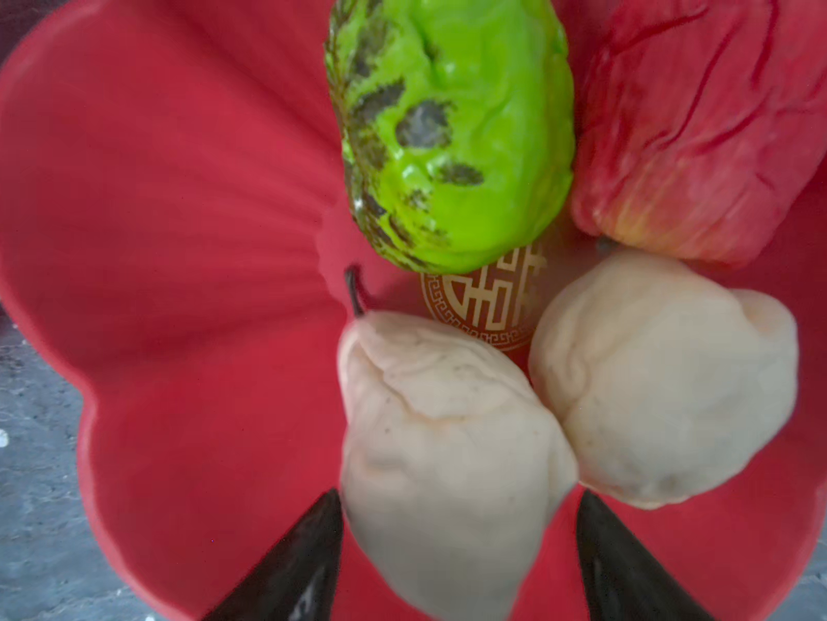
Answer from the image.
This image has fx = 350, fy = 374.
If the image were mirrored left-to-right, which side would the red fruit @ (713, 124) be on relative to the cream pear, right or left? Left
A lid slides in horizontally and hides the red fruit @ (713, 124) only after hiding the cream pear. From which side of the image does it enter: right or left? Left
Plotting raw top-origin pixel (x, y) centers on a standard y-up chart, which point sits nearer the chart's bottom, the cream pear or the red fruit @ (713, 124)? The red fruit
